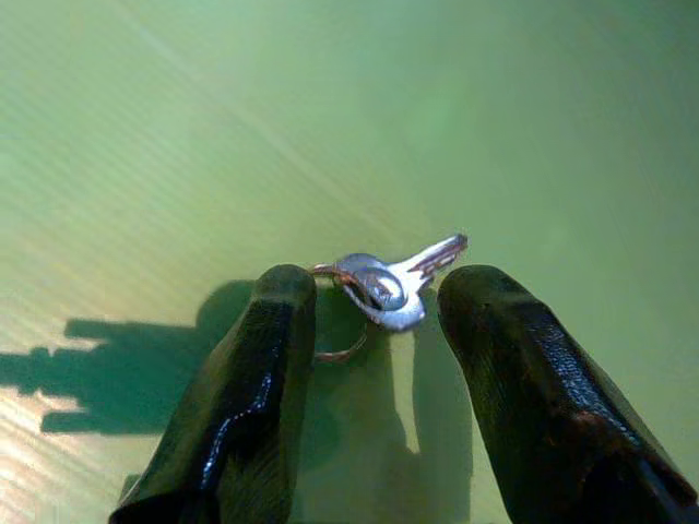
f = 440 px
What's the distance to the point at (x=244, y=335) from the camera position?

The point at (x=244, y=335) sits about 77 mm away.

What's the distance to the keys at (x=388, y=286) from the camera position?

The keys at (x=388, y=286) sits about 113 mm away.

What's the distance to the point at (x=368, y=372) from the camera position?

The point at (x=368, y=372) sits about 113 mm away.

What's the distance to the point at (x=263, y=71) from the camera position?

The point at (x=263, y=71) sits about 127 mm away.

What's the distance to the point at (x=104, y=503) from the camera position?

The point at (x=104, y=503) sits about 86 mm away.

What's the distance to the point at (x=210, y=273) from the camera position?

The point at (x=210, y=273) sits about 105 mm away.

